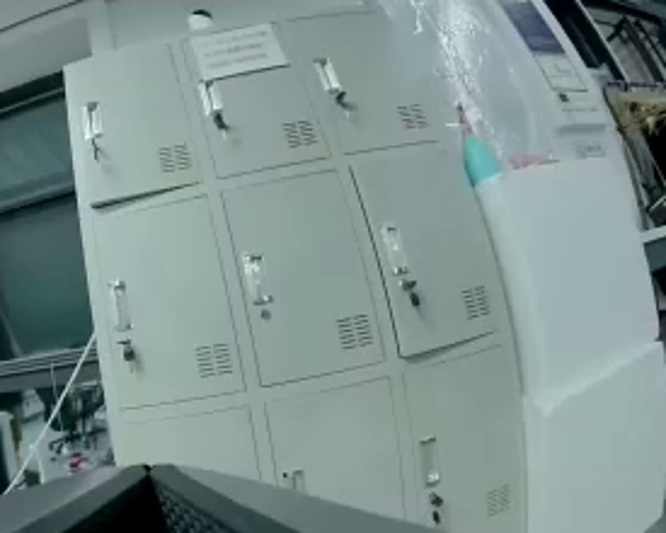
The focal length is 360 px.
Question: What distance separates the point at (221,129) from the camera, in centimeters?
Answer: 80.2 centimeters

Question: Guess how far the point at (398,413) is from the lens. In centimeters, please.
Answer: 78.8 centimeters

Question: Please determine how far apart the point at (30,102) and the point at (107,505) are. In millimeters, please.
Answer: 2266 millimeters

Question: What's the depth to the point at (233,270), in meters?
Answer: 0.744 meters

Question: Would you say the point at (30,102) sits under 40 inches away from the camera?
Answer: No

